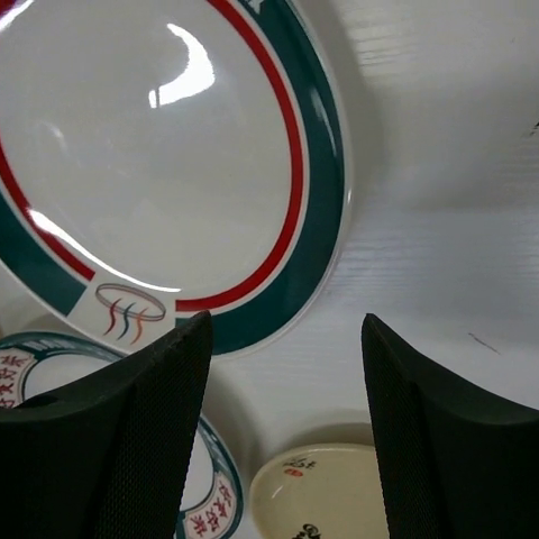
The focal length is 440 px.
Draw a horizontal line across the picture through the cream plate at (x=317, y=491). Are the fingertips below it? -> No.
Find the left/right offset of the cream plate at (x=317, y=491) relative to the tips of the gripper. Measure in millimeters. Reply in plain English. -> The lateral shift required before the jaws line up with the cream plate at (x=317, y=491) is 15 mm to the right.
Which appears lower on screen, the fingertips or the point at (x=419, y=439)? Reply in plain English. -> The point at (x=419, y=439) is lower in the image.
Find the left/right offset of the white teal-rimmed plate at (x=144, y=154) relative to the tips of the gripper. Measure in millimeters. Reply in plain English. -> The lateral shift required before the jaws line up with the white teal-rimmed plate at (x=144, y=154) is 66 mm to the left.
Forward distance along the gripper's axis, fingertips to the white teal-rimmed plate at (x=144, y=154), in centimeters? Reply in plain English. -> For the fingertips to be even with the white teal-rimmed plate at (x=144, y=154), the arm must advance 8.2 cm.
